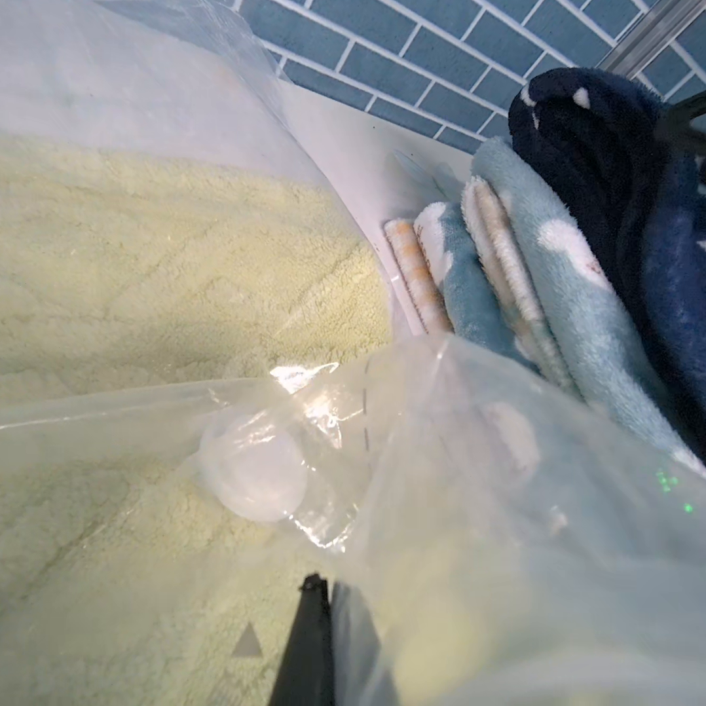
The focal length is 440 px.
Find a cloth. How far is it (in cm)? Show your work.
Position in the image: (594, 332)
Edge pixels: (491, 139), (651, 444)
Apparent size = sqrt((651 - 491)**2 + (444 - 139)**2) = 344 px
Real size ~ 22.0 cm
Depth = focal length * real size / apparent size = 440 * 22.0 / 344 = 28.1 cm
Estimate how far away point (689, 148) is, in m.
0.205
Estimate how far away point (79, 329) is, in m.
0.181
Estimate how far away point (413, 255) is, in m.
0.369
